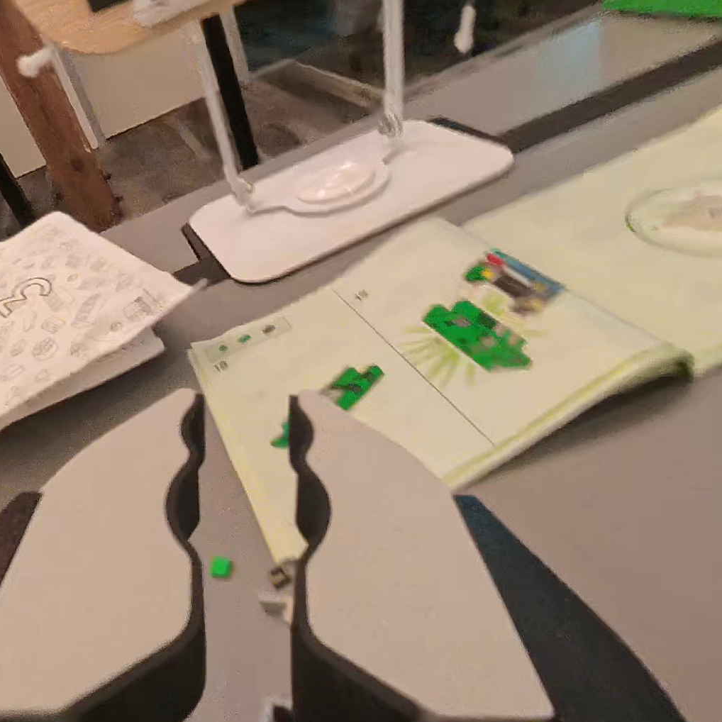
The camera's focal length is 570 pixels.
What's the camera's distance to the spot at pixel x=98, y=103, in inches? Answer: 131.9 in.
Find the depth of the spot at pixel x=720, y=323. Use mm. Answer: 296 mm.
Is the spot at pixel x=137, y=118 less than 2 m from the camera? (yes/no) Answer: No.
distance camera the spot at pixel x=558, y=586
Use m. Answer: 0.082 m.
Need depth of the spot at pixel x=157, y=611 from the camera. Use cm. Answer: 6.7 cm.
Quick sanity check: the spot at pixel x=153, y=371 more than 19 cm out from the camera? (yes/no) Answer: Yes.
